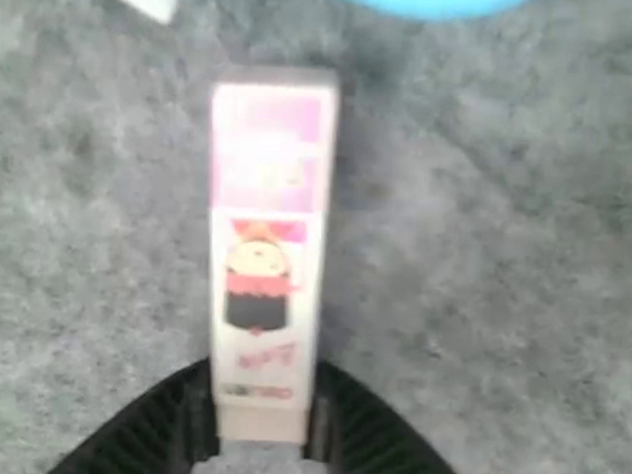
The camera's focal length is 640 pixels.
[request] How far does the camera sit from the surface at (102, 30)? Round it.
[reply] roughly 10 cm
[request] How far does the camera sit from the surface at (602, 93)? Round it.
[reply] roughly 10 cm
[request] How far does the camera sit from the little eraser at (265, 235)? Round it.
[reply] roughly 9 cm
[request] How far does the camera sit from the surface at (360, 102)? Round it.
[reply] roughly 10 cm
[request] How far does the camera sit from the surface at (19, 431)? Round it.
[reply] roughly 12 cm
